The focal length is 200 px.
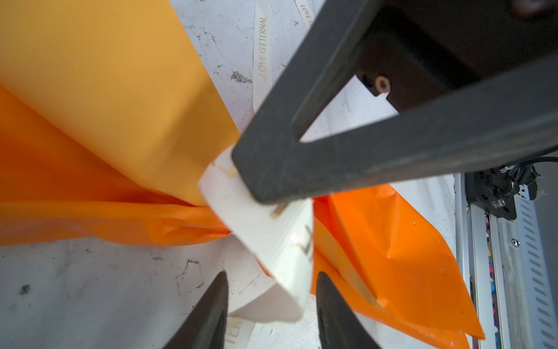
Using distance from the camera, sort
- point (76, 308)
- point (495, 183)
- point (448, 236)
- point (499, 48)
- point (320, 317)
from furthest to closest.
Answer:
point (495, 183), point (448, 236), point (76, 308), point (320, 317), point (499, 48)

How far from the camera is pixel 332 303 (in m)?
0.073

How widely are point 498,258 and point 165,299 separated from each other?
38.4cm

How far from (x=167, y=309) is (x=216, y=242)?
56mm

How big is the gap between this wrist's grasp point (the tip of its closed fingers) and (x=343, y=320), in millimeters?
38

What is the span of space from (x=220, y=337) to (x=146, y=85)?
11.2 cm

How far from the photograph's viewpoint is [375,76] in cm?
7.7

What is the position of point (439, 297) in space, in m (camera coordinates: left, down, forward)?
(-0.108, 0.077, 0.128)

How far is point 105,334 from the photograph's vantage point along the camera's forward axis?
0.140m

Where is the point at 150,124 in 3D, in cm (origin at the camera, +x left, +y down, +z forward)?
(6.4, -2.3, 10.2)

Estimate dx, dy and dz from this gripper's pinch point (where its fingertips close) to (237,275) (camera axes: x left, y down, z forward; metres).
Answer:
(0.031, 0.034, 0.078)

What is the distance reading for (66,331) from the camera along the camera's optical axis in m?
0.135

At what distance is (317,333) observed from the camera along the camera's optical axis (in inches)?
6.73

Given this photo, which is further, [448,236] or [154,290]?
[448,236]

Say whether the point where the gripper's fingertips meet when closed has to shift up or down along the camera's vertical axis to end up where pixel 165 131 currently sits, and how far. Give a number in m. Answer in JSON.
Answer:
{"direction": "up", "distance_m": 0.071}

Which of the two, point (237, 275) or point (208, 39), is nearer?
point (237, 275)

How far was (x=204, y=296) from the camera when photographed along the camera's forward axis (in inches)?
3.04

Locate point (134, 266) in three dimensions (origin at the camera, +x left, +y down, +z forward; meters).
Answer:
(0.112, 0.071, 0.157)

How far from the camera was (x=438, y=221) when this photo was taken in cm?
24.6

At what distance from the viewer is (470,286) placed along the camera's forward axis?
23.2 centimetres

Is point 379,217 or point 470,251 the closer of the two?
point 379,217

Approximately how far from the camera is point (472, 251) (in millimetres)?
247

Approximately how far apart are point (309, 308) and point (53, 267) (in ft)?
0.671

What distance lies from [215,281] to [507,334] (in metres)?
0.334

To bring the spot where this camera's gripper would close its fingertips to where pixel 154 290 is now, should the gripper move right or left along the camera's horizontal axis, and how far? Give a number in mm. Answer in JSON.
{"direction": "left", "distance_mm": 94}

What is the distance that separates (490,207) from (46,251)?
0.482 meters

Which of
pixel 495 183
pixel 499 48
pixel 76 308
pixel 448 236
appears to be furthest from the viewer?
pixel 495 183
